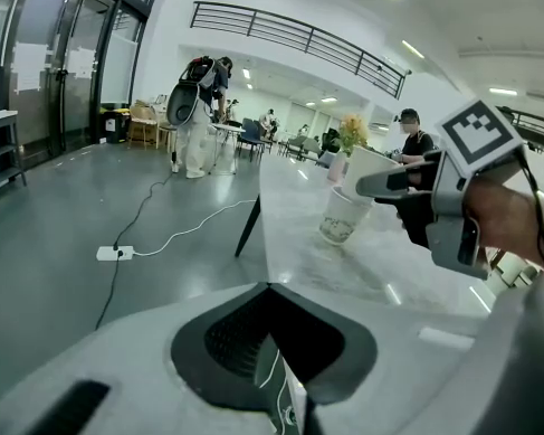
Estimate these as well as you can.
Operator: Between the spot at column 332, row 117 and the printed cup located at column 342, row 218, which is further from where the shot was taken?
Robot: spot at column 332, row 117
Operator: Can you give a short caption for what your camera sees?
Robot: Gripper and cups at a table in a bright workspace
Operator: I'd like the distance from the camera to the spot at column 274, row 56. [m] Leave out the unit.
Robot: 3.02
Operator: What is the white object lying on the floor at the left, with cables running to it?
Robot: It looks like a power strip.
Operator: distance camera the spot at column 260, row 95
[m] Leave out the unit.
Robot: 4.69
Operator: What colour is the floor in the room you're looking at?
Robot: Grey, with a slight green tint
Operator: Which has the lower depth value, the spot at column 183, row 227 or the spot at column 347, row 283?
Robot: spot at column 347, row 283
